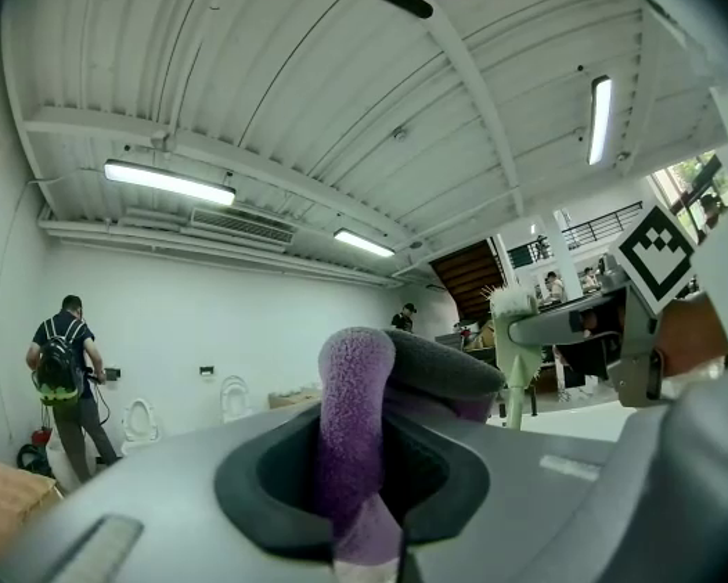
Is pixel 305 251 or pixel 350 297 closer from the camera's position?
pixel 305 251

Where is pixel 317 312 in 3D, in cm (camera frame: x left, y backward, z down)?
(76.8, -339.0, 34.6)

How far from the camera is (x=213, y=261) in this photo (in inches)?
89.56

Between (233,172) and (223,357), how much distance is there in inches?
82.47

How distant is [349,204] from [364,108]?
1065 millimetres

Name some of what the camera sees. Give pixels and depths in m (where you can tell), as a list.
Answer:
- cloth [357, 409]
- brush [514, 346]: 0.185 m

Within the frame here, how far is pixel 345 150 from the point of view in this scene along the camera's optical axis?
166.7 cm

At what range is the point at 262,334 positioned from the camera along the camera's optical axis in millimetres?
2624

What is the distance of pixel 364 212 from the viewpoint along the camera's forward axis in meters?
2.460

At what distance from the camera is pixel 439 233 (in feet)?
11.173

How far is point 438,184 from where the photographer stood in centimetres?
227.1

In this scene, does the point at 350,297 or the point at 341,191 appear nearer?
the point at 341,191

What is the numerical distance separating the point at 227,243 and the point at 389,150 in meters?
2.025

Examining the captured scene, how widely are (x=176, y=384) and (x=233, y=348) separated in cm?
80.8

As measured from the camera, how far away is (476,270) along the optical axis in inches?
160.22

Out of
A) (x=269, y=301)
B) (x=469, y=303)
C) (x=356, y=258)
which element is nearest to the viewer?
(x=269, y=301)

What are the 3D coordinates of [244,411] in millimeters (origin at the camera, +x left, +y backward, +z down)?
(1324, -1919, 1354)

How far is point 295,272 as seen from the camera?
3170mm
